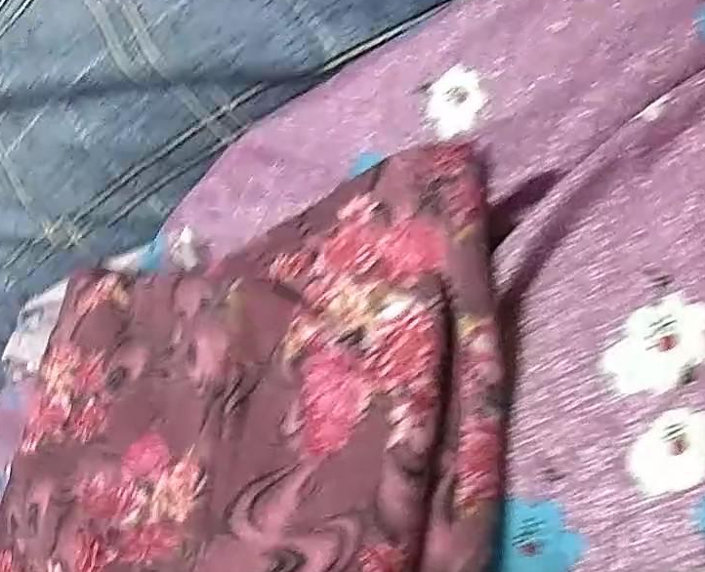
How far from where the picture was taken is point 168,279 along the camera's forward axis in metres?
0.234

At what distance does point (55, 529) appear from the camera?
0.184 meters

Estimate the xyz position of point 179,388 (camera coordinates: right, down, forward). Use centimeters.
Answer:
(-5.7, 3.1, 19.1)

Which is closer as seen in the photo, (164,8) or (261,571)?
(261,571)

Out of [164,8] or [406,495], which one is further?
[164,8]

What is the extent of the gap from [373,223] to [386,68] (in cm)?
8.2

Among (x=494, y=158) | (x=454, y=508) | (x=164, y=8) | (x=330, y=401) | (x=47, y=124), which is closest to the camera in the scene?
(x=454, y=508)

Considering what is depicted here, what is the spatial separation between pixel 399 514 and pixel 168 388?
0.105 meters

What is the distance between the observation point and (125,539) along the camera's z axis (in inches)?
6.33

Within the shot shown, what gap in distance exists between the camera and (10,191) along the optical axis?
1.167ft

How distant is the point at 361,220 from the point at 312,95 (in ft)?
0.314

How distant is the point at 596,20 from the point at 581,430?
0.127 metres

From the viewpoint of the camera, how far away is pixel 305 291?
0.562ft

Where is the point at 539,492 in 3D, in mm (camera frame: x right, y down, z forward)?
(37, 40, 111)

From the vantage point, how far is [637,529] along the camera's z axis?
0.093 meters

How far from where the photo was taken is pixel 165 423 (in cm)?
18.7

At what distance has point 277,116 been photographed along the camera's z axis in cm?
25.8

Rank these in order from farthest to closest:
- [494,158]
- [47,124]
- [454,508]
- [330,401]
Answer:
[47,124] → [494,158] → [330,401] → [454,508]

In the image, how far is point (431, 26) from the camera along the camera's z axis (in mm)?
213

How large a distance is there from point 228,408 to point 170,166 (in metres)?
0.195

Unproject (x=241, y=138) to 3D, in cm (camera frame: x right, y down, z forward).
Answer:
(-5.1, -7.0, 27.2)

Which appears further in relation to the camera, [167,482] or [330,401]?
[167,482]

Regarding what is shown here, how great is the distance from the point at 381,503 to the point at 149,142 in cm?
25.5
